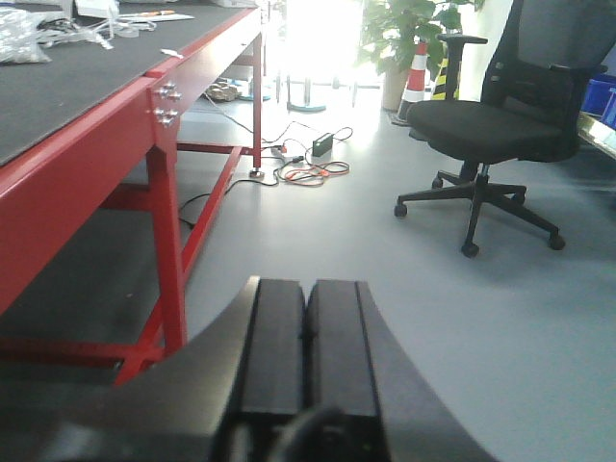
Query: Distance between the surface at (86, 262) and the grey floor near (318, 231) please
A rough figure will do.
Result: About 0.9m.
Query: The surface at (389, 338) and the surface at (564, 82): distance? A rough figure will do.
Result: About 2.0m.
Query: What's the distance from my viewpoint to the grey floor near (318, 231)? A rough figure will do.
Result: About 1.9m.
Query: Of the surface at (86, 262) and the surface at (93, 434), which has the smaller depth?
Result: The surface at (93, 434).
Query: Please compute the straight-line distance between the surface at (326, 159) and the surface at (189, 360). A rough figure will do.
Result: About 2.6m.
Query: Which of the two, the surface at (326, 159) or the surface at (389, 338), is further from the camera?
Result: The surface at (326, 159).
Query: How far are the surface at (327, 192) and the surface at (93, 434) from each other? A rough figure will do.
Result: About 2.2m.
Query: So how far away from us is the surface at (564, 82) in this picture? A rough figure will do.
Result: About 1.8m.
